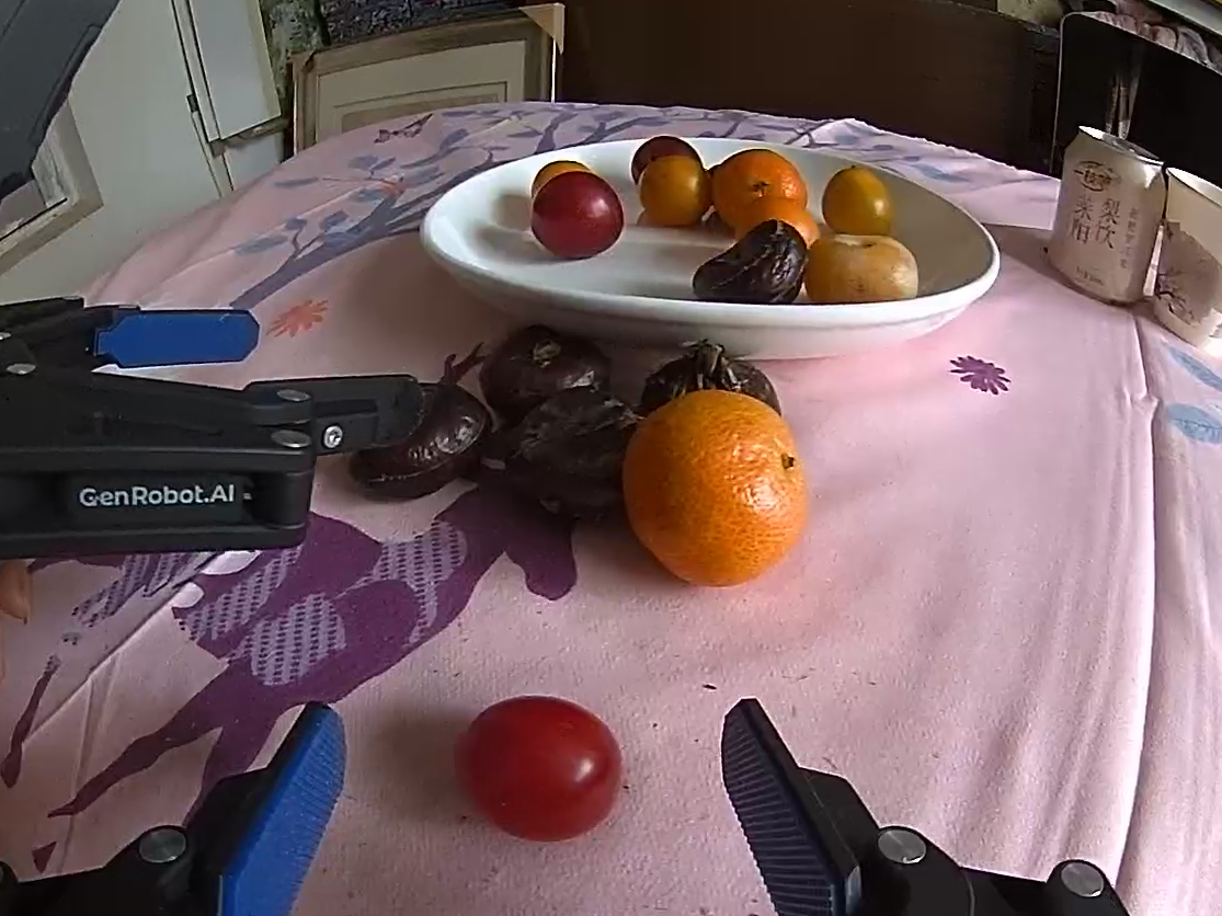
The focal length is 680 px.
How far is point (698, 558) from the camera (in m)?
0.148
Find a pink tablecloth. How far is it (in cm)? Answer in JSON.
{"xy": [1024, 668], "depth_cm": 13.3}
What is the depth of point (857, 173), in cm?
26.3
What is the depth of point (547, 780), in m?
0.115
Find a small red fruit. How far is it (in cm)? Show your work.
Location: (537, 766)
Endpoints: (456, 769), (623, 769)
Size in the image = 623 - 456 = 167 px
True size ≈ 3.1 cm
Depth = focal length · true size / size in the image = 680 · 3.1 / 167 = 12.6 cm
